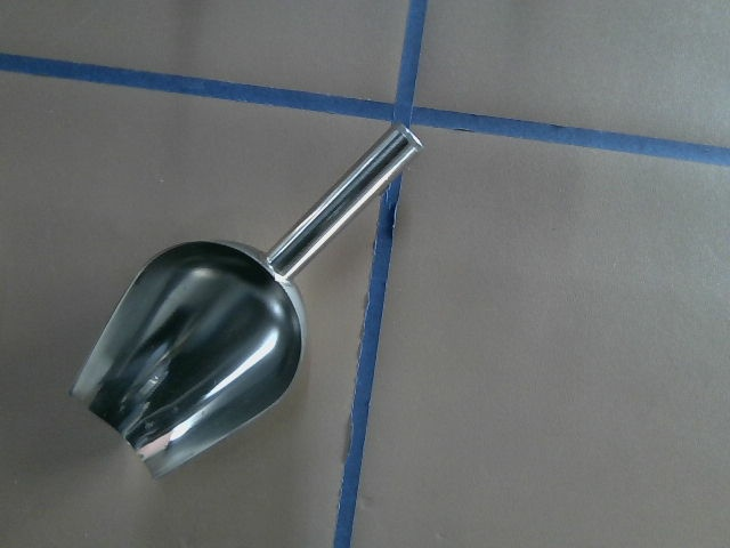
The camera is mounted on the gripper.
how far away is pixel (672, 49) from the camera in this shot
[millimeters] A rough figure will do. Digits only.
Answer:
298
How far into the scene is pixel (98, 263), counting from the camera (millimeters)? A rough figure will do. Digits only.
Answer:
312
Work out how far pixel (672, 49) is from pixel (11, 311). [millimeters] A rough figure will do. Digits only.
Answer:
414
